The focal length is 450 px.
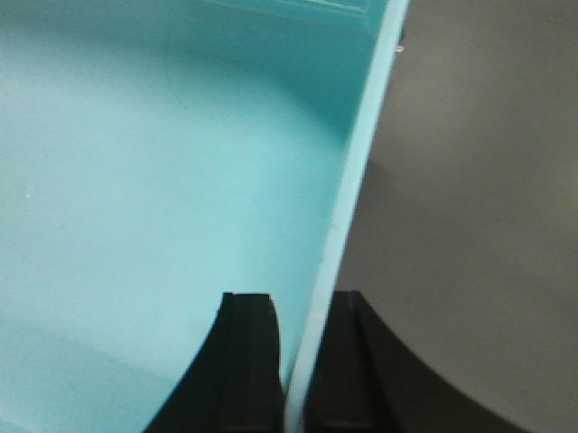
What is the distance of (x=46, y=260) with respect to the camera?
215mm

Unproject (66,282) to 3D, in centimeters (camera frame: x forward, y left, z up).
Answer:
(21.4, 10.4, -3.8)

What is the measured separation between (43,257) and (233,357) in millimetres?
166

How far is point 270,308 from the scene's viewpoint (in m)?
0.105

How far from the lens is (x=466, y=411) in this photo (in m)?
0.068

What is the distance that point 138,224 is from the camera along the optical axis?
0.688 feet

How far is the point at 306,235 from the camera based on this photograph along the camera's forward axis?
0.208 metres

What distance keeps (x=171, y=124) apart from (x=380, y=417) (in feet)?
0.546

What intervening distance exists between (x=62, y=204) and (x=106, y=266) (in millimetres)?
36

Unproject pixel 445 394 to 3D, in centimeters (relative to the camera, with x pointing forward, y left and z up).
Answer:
(7.3, -2.5, -3.1)

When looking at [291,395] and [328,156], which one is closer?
[291,395]

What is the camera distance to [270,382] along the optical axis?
0.080 meters

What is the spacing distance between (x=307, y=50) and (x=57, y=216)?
14.0 cm

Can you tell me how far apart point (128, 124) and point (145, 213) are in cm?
4.2

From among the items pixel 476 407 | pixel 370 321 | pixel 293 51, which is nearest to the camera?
pixel 476 407

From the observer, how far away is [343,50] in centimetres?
20.8

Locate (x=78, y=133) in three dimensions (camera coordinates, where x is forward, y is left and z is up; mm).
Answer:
(212, 98, 32)

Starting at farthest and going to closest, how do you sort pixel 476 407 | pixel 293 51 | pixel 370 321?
pixel 293 51
pixel 370 321
pixel 476 407

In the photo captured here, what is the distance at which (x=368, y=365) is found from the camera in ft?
0.272

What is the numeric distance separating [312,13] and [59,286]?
0.563ft

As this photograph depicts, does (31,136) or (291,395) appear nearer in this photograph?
(291,395)

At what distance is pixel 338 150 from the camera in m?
0.208

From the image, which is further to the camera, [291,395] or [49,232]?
[49,232]
